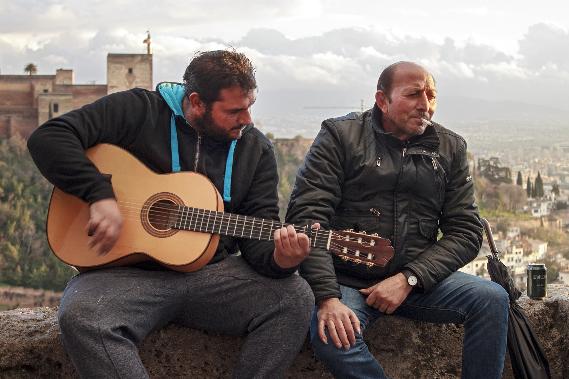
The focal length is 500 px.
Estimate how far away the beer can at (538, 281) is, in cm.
249.4
